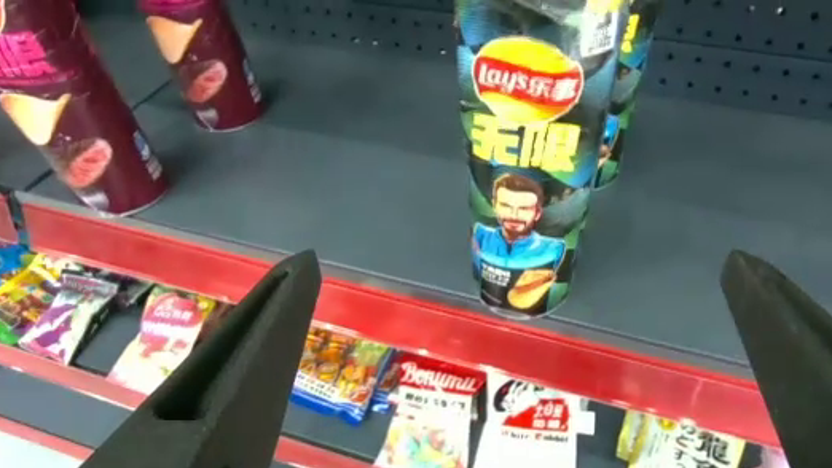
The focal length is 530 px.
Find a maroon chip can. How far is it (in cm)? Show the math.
Position in the image: (190, 24)
Endpoints: (173, 72), (241, 40)
Size in the image = sqrt((241 - 173)**2 + (72 - 40)**2) = 75 px
Actual size ~ 6.0 cm
Distance from the camera = focal length * actual size / size in the image = 530 * 6.0 / 75 = 42.4 cm
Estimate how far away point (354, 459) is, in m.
0.714
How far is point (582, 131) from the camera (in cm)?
22.5
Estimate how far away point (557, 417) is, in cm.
69.8
